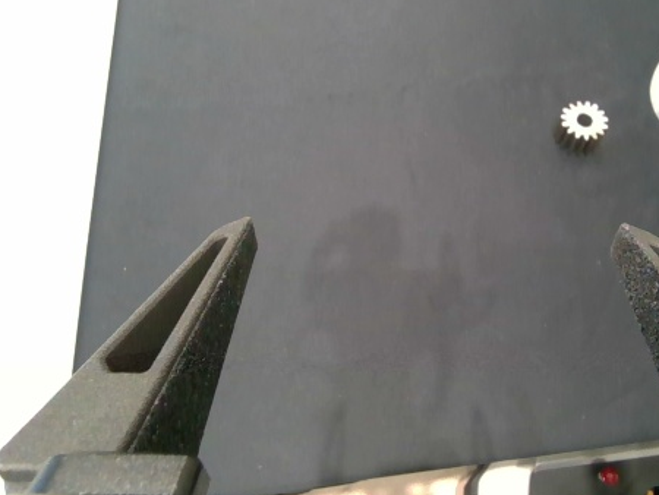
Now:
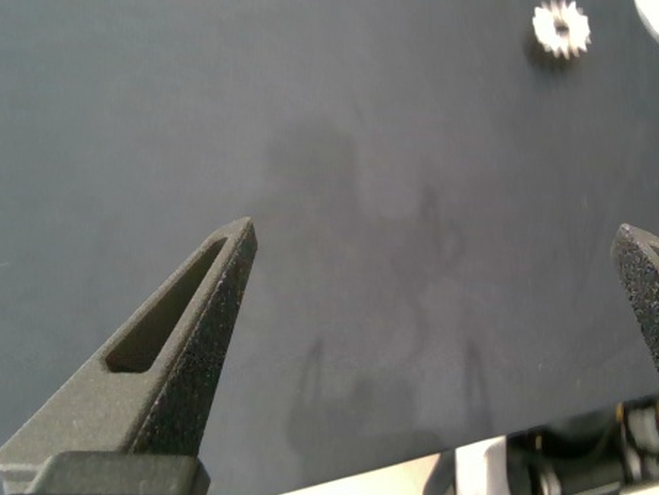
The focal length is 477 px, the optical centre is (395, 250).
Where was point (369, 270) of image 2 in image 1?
[409, 304]
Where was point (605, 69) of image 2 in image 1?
[622, 155]
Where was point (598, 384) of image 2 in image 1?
[602, 423]
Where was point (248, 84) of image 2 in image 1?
[326, 149]
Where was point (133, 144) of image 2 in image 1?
[233, 189]
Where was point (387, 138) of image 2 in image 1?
[433, 199]
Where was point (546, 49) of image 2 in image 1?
[572, 136]
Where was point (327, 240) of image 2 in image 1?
[377, 277]
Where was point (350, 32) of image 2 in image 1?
[410, 114]
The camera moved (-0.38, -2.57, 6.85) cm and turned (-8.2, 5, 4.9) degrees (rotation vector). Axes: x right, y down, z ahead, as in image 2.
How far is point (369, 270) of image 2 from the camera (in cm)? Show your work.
In image 1: (409, 304)
Lens distortion: small
Corrected for the turn = (409, 304) rotated by (8.2, -5, -4.9) degrees = (369, 236)
Disparity in y = 236 - 270 = -34 px
Pixels from centre = 236 - 250 = -14 px
Depth = (focal length * move down - pixels from centre * move ahead) / disparity = (477 * (-2.57) - (-14) * 6.85) / (-34) = (-1225.89 - (-95.9)) / (-34) = -1129.99 / (-34) = 33.2 cm
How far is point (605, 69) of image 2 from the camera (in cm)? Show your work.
In image 1: (622, 155)
Lens distortion: small
Corrected for the turn = (622, 155) rotated by (8.2, -5, -4.9) degrees = (569, 69)
Disparity in x = 569 - 605 = -36 px
Pixels from centre = 569 - 395 = 174 px
Depth = (focal length * move right - pixels from centre * move ahead) / disparity = (477 * (-0.38) - 174 * 6.85) / (-36) = (-181.26 - 1191.9) / (-36) = -1373.16 / (-36) = 38.1 cm
